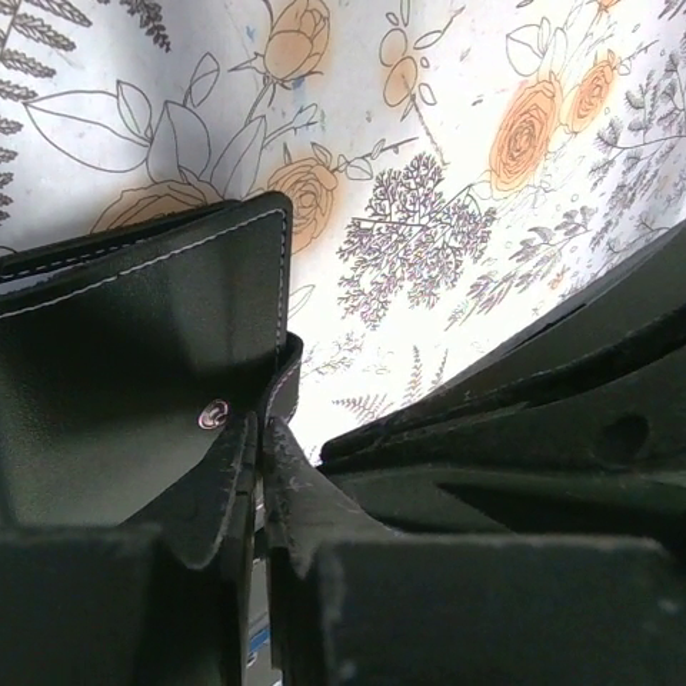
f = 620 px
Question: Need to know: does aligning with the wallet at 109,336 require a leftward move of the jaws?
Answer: Yes

